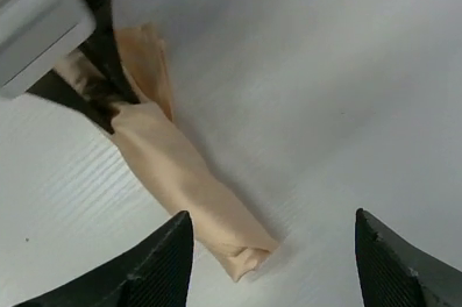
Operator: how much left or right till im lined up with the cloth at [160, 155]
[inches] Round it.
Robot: That's 3 inches left.
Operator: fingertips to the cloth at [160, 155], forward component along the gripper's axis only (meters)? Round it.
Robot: About 0.11 meters.
